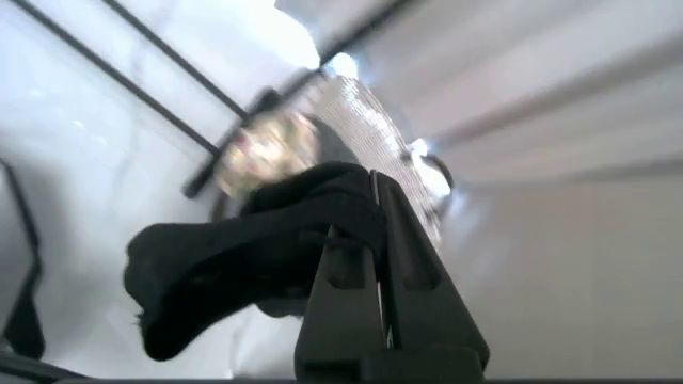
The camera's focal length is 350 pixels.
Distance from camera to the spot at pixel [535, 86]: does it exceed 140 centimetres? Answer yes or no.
no
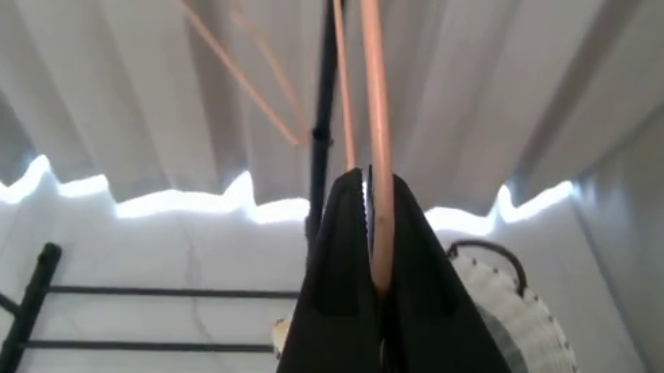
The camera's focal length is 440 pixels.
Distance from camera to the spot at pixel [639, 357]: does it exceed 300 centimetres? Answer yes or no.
no
